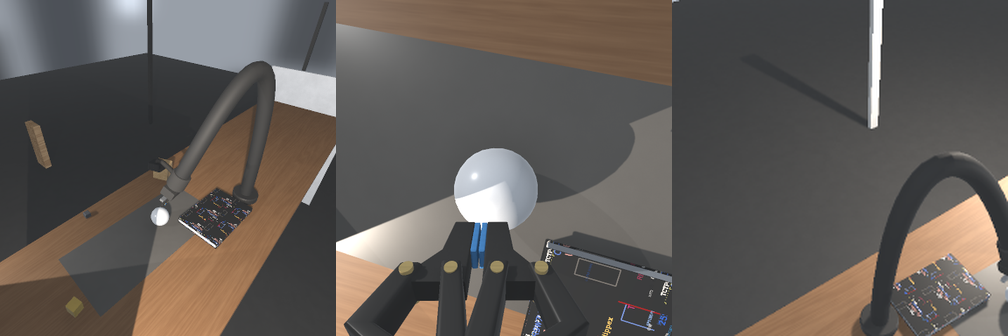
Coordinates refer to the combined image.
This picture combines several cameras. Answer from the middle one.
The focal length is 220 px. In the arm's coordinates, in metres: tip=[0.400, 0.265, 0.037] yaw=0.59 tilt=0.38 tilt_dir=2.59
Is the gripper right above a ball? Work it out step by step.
Ball: pixel (496, 187)
Spot straight below the gripper: (493, 213)
Offset right in the image ~ 0.002 m
Offset up in the image ~ 0.016 m
Image right, in the arm's axes = (cos(yaw), sin(yaw)) = (cos(0.59), sin(0.59)) = (0.831, 0.556)
Image up, in the arm's axes = (-sin(yaw), cos(yaw)) = (-0.556, 0.831)
Move = offset right * image right + offset up * image up = 0.002 * (0.831, 0.556) + 0.016 * (-0.556, 0.831) = (-0.007, 0.014) m
New position = tip + move = (0.400, 0.265) + (-0.007, 0.014) = (0.393, 0.279) m
Length of the move = sqrt((-0.007)**2 + 0.014**2) = 0.016 m
Lined up (within 0.02 m)? 0.016 < 0.02, so yes
